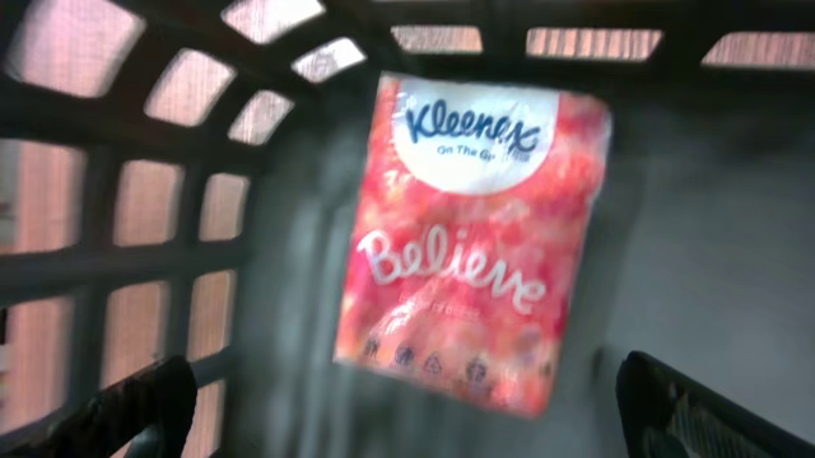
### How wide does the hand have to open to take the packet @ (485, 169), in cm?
5.5 cm

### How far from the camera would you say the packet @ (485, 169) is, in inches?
3.9 in

